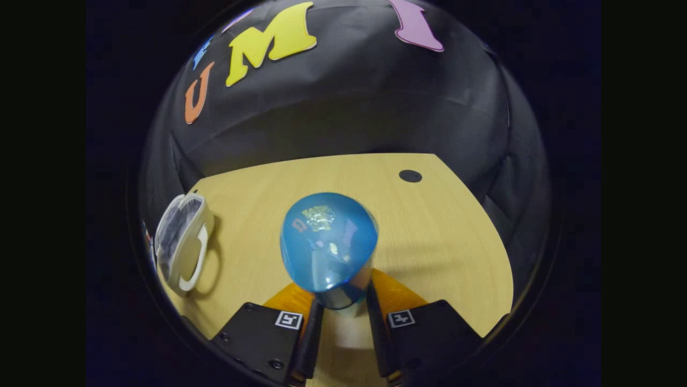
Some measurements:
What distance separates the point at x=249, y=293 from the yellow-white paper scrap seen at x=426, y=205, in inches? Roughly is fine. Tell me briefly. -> I don't see a yellow-white paper scrap.
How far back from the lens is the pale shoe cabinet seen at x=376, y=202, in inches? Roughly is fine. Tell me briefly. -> I can't spot any pale shoe cabinet.
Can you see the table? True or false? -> True
